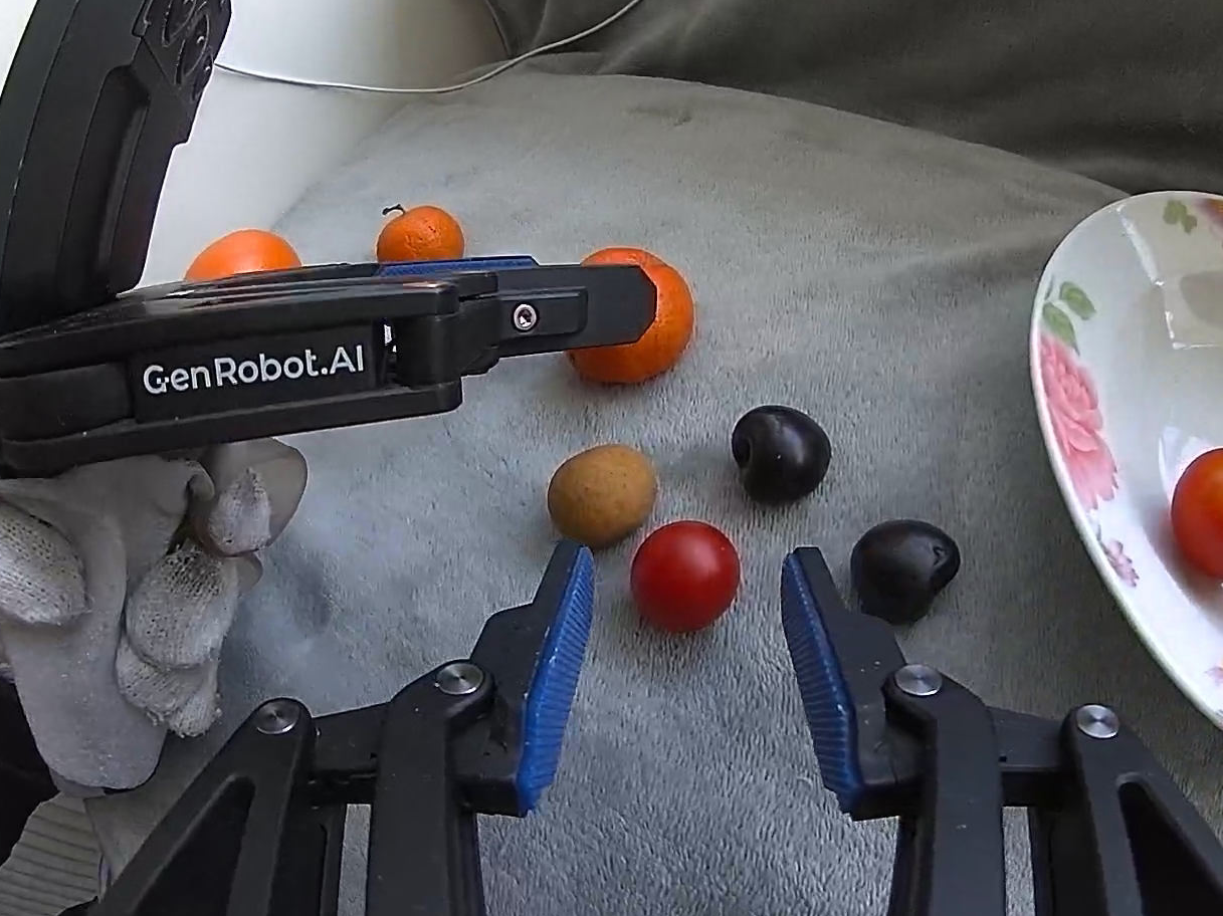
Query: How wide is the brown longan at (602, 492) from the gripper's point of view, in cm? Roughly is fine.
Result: about 3 centimeters
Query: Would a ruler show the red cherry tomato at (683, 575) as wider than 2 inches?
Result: no
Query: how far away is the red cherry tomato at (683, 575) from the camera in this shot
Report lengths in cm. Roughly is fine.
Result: about 13 centimeters
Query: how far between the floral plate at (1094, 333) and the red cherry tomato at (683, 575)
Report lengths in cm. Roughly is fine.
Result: about 12 centimeters
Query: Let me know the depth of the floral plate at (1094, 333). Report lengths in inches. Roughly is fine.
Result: about 5 inches
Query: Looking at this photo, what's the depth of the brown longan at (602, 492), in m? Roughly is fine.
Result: about 0.14 meters
